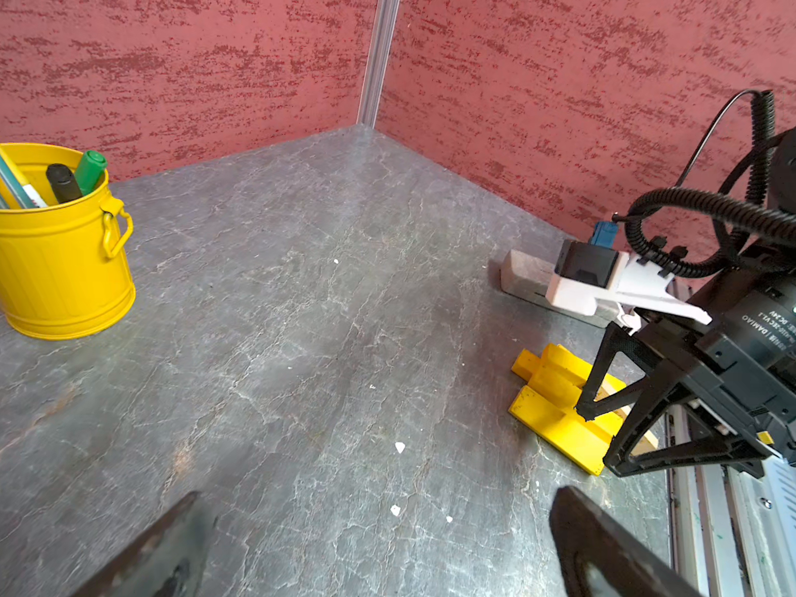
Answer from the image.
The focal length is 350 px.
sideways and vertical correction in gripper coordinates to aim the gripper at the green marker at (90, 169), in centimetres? 21.7 cm left, then 5.7 cm up
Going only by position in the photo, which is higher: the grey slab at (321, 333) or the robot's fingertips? the grey slab at (321, 333)
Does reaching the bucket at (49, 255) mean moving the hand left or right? left
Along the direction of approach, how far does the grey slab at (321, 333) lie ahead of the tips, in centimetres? 25.8 cm
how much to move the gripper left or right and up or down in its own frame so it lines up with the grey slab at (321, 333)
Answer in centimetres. 6.5 cm left, then 10.3 cm down
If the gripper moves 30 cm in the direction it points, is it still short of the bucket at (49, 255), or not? no
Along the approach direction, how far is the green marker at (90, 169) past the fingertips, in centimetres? 21.2 cm
